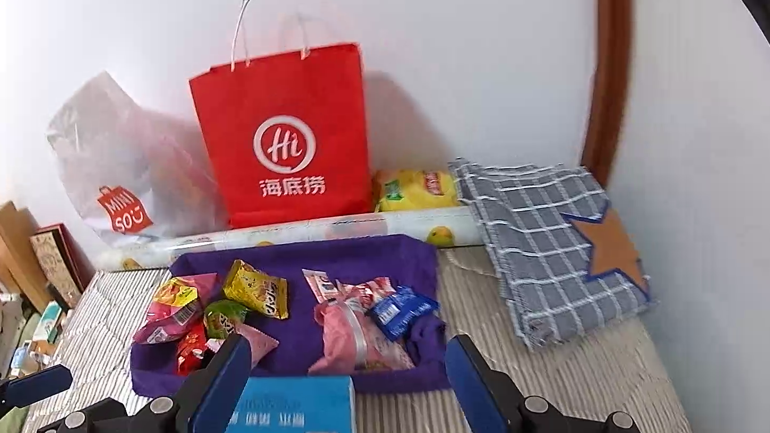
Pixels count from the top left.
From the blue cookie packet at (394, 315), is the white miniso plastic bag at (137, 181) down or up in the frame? Up
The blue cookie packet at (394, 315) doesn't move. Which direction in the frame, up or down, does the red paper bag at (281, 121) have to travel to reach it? Down
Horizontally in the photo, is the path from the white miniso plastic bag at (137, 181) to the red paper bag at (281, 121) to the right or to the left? Right
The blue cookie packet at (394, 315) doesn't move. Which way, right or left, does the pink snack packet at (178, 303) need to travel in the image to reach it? Right
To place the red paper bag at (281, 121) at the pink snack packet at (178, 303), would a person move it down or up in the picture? Down
